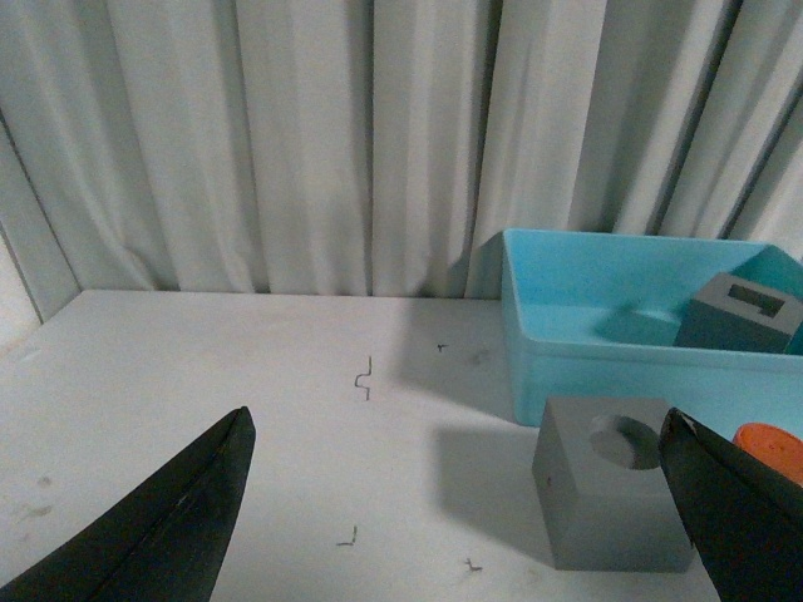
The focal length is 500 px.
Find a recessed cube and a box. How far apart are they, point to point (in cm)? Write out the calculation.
Recessed cube: at (609, 536), depth ≈ 32.3 cm
Box: at (595, 304), depth ≈ 63.5 cm
Gap in the image plane ≈ 19.0 cm
Depth gap = 63.5 − 32.3 = 31.2 cm
Total distance = √(gap in the image plane² + depth gap²) = √(19.0² + 31.2²) = 36.5 cm
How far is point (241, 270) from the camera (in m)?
0.639
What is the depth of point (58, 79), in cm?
50.3
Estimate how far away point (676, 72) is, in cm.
49.5
